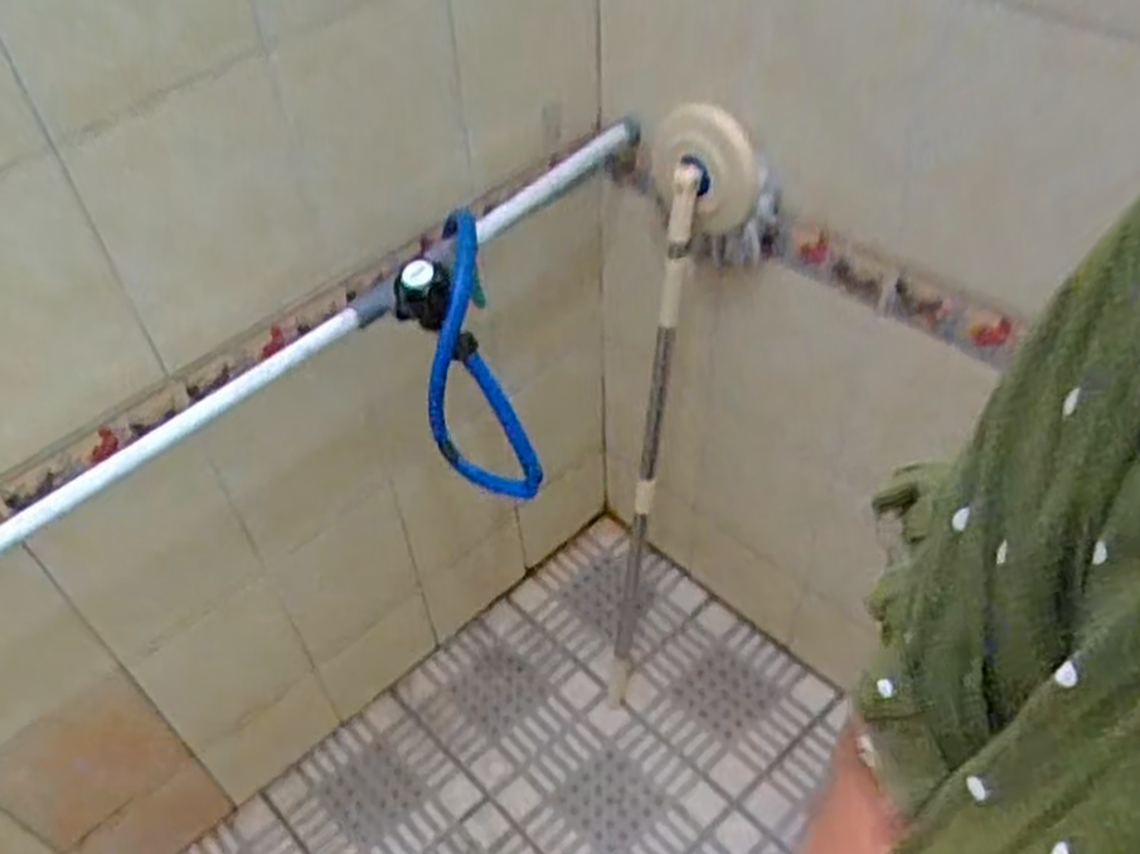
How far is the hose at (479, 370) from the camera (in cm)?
100.8
